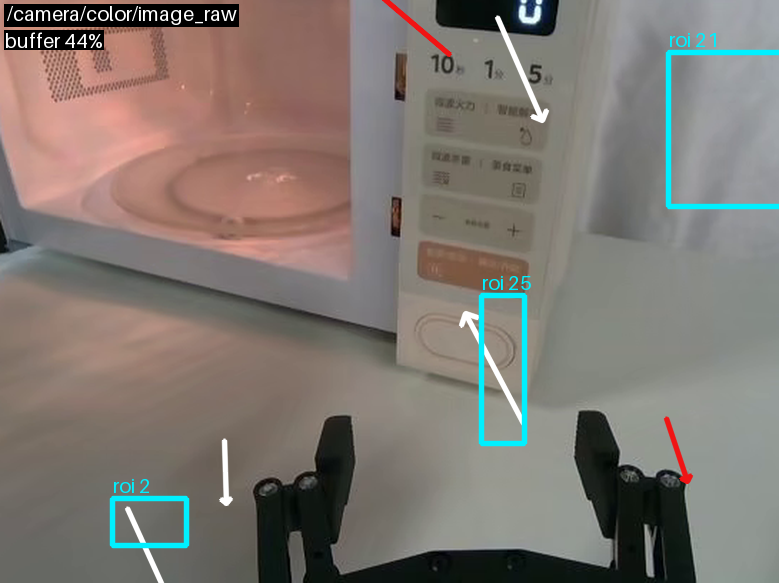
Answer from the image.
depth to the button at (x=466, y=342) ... 12.4 inches
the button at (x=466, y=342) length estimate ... 2.2 inches
